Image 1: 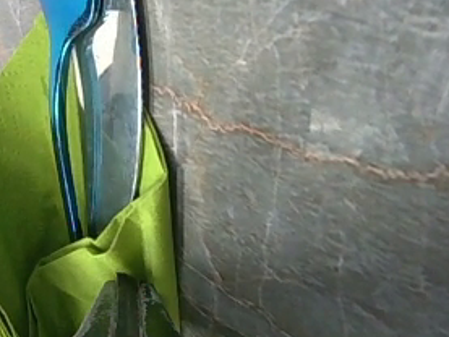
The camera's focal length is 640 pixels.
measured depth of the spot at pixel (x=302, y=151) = 94 millimeters
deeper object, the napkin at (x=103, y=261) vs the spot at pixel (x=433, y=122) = the napkin at (x=103, y=261)
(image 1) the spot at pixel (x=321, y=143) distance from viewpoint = 91 millimeters
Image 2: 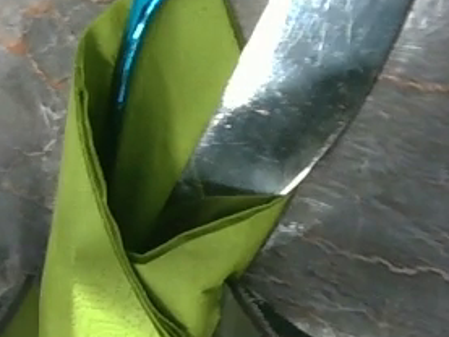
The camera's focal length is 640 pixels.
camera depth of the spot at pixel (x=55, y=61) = 156 millimeters
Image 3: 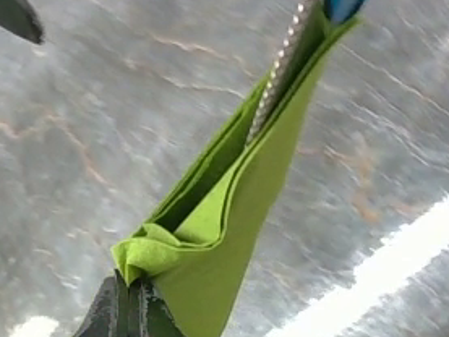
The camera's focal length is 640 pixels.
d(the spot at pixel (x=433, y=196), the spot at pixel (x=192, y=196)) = 172 millimeters
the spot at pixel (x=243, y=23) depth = 360 millimeters
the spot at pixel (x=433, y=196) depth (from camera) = 285 millimeters
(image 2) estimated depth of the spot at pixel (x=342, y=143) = 118 millimeters
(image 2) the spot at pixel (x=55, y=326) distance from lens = 173 millimeters
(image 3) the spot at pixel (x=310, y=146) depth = 321 millimeters
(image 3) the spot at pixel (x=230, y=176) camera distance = 132 millimeters
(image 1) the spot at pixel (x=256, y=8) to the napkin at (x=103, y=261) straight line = 71 millimeters
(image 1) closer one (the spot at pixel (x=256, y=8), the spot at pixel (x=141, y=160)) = the spot at pixel (x=256, y=8)
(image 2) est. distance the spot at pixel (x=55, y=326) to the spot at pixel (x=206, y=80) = 89 millimeters
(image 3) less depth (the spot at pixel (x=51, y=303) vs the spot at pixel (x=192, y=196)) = the spot at pixel (x=192, y=196)
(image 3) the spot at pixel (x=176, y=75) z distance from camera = 378 millimeters
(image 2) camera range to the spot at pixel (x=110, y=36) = 132 millimeters
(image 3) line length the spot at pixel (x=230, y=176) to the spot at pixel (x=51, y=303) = 296 millimeters
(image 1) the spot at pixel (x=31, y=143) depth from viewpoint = 146 millimeters
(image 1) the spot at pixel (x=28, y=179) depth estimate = 149 millimeters
